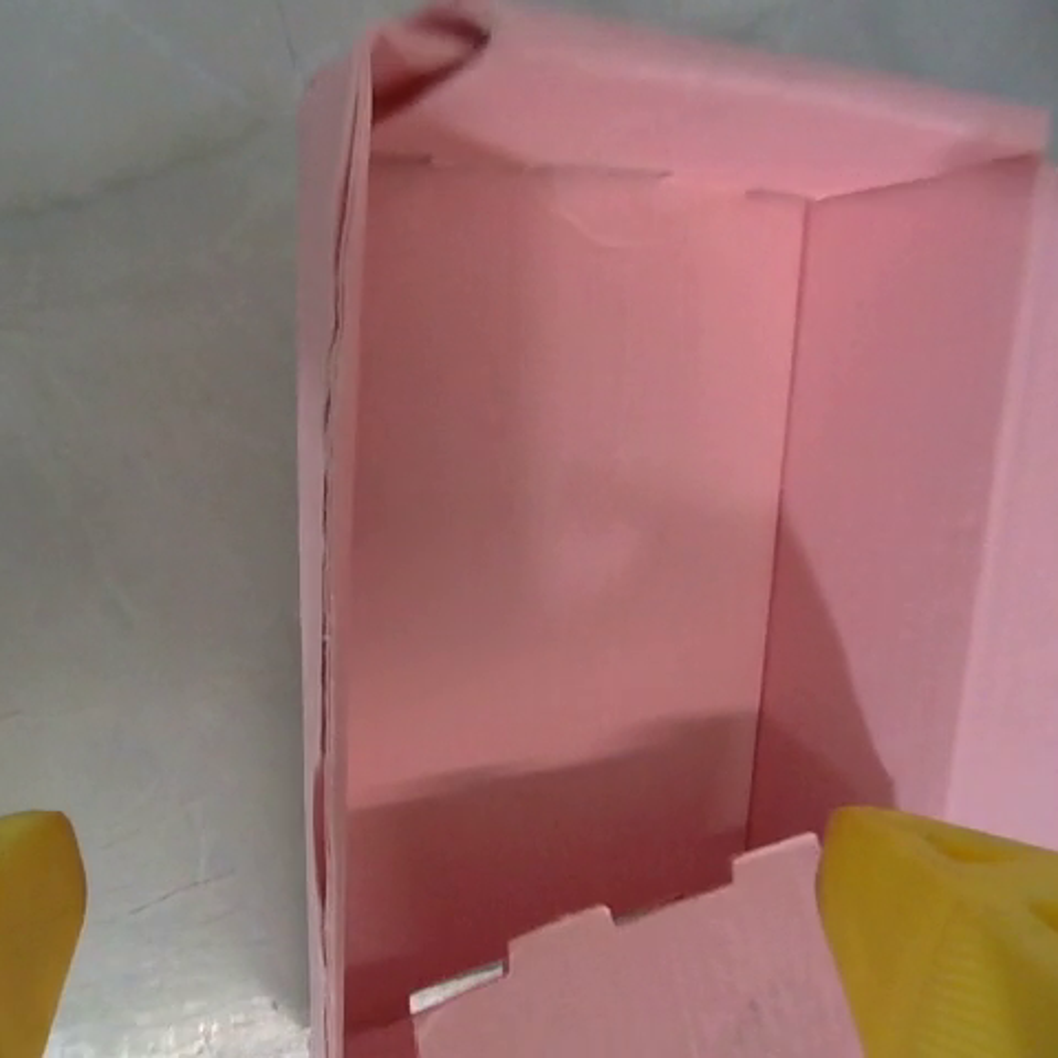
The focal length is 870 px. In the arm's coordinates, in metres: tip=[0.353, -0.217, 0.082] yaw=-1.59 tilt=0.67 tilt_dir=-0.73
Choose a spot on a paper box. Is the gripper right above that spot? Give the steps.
Paper box: at (730, 373)
Going straight down, the gripper lands at: (280, 752)
Offset right in the image ≈ 0.077 m
Offset up in the image ≈ 0.066 m
Image right, in the arm's axes = (cos(yaw), sin(yaw)) = (cos(-1.59), sin(-1.59)) = (-0.019, -1.000)
Image up, in the arm's axes = (-sin(yaw), cos(yaw)) = (1.000, -0.019)
Move = offset right · image right + offset up · image up = 0.077 · (-0.019, -1.000) + 0.066 · (1.000, -0.019) = (0.065, -0.078) m
New position = tip + move = (0.353, -0.217) + (0.065, -0.078) = (0.418, -0.295) m
Length of the move = √(0.065² + (-0.078)²) = 0.102 m
Lined up (within 0.02 m)? 0.102 ≥ 0.02, so no
